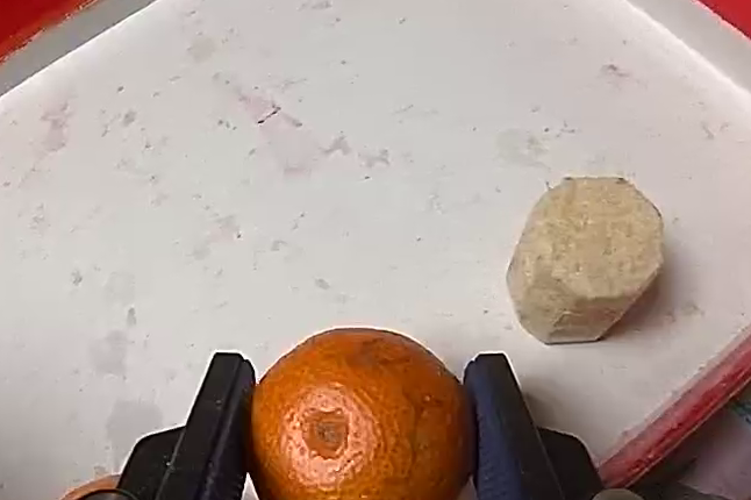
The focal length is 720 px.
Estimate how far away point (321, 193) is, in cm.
17.1
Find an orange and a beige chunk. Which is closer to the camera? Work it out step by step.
Orange: pixel (357, 442), depth ≈ 9.9 cm
Beige chunk: pixel (586, 258), depth ≈ 12.0 cm
Depths: 9.9 < 12.0
Answer: orange
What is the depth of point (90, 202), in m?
0.183
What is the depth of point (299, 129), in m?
0.183
